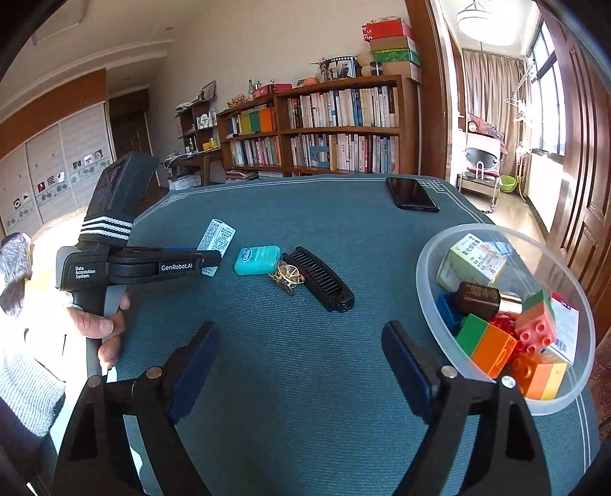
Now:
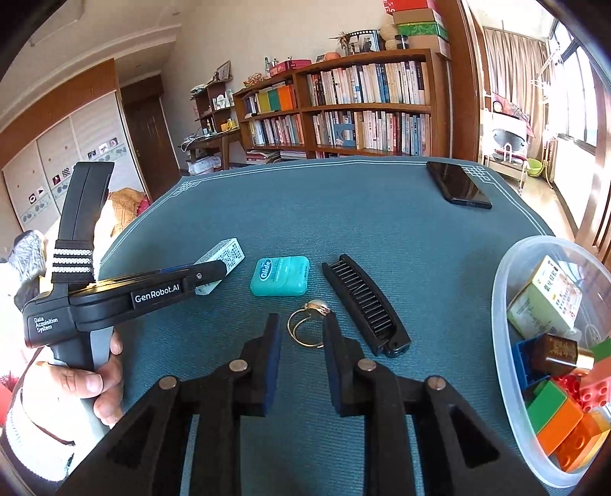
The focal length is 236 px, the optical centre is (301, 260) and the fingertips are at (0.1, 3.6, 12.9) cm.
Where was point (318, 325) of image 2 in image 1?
[285, 294]
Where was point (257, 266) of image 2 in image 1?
[240, 253]
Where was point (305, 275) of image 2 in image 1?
[277, 258]
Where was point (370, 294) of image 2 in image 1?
[321, 270]
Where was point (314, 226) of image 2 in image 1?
[286, 226]
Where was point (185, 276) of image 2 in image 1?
[197, 258]
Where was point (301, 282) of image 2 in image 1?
[273, 262]
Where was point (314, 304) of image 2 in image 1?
[282, 277]
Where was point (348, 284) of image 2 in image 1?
[303, 265]
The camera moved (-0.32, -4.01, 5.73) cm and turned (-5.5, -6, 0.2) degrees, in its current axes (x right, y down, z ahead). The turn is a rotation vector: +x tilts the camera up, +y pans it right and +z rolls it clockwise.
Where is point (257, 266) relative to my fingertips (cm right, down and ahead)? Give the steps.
Same point in image 1: (240, 253)
Lens distortion: small
Without the rotation = (240, 253) rotated by (5.5, 6, -0.2) degrees = (265, 231)
Shift in y = 231 - 266 = -35 px
Pixels from centre = 231 - 260 = -29 px
Depth = (focal length * move down - pixels from centre * move ahead) / shift = (236 * (-4.01) - (-29) * 5.73) / (-35) = (-946.36 - (-166.17)) / (-35) = -780.19 / (-35) = 22.3 cm
Right of the camera = (x - centre x) * depth / focal length = (257 - 301) * 22.3 / 236 = -4.2 cm
Down from the camera = (y - centre y) * depth / focal length = (266 - 260) * 22.3 / 236 = 0.6 cm
Offset = (right, down, depth) - fingertips = (-4.2, 0.6, 22.3) - (0.1, 3.6, 12.9) = (-4.3, -3.0, 9.4) cm
Between the fingers? no
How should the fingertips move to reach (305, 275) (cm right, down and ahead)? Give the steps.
Same point in image 1: (277, 258)
Lens distortion: small
Without the rotation = (277, 258) rotated by (5.5, 6, -0.2) degrees = (302, 235)
Shift in y = 235 - 275 = -40 px
Pixels from centre = 235 - 260 = -25 px
Depth = (focal length * move down - pixels from centre * move ahead) / shift = (236 * (-4.01) - (-25) * 5.73) / (-40) = (-946.36 - (-143.25)) / (-40) = -803.11 / (-40) = 20.1 cm
Right of the camera = (x - centre x) * depth / focal length = (305 - 301) * 20.1 / 236 = 0.3 cm
Down from the camera = (y - centre y) * depth / focal length = (275 - 260) * 20.1 / 236 = 1.3 cm
Offset = (right, down, depth) - fingertips = (0.3, 1.3, 20.1) - (0.1, 3.6, 12.9) = (0.2, -2.3, 7.2) cm
Between the fingers? no
